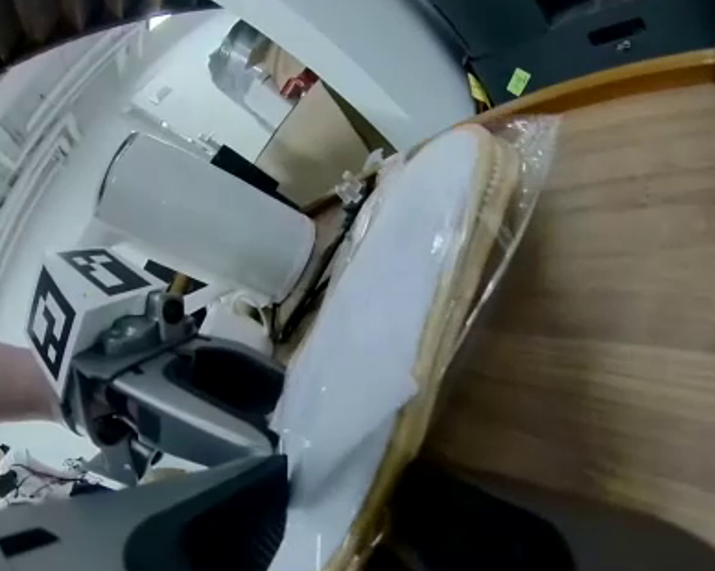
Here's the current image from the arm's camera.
does point (535,174) sit closer to the lens than point (216,115) does
[A] No [B] Yes
B
Along the viewing direction, how far away is point (247,190)?
[A] 33.4 centimetres [B] 56.8 centimetres [C] 19.6 centimetres
A
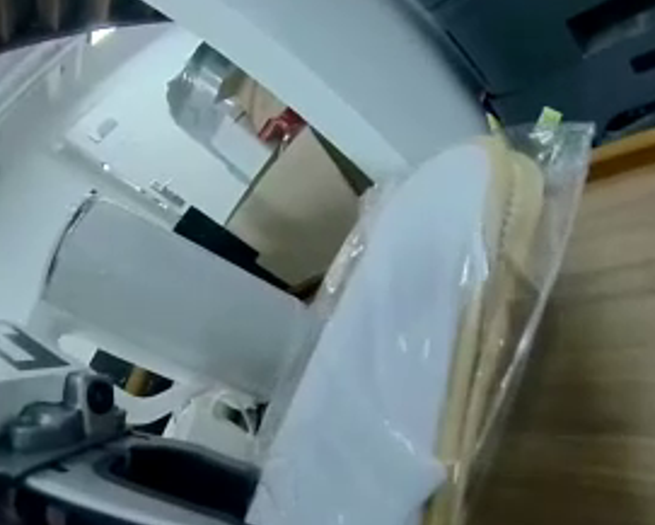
does point (131,252) sit closer to the lens than point (619,356) does
[A] Yes [B] No
B
Along the viewing direction, how far away is point (491,112)?
[A] 137.3 centimetres [B] 192.6 centimetres [C] 69.7 centimetres [D] 97.8 centimetres
C
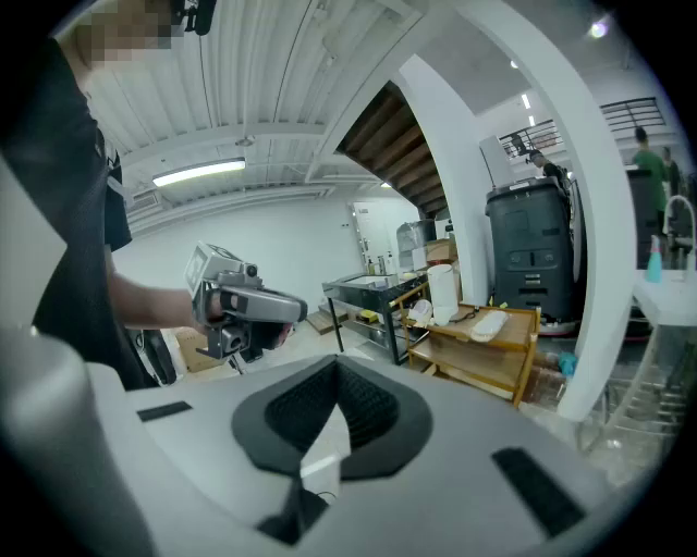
does point (215,232) sit closer to the lens than point (301,137) does
[A] No [B] Yes
A
Along the viewing direction, how far away is point (357,158)?
[A] 229.5 centimetres [B] 404.2 centimetres
A
